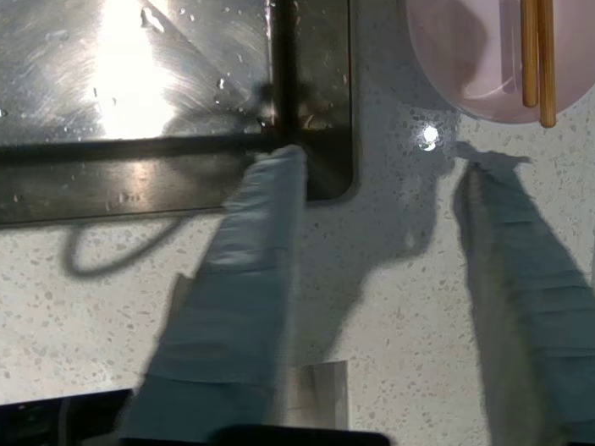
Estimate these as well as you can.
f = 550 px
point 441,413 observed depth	35 cm
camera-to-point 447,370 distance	35 cm
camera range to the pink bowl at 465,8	29 cm
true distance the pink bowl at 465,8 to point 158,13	28 cm
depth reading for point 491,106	29 cm
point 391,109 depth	30 cm
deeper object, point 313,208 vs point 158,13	point 158,13
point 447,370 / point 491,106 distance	17 cm
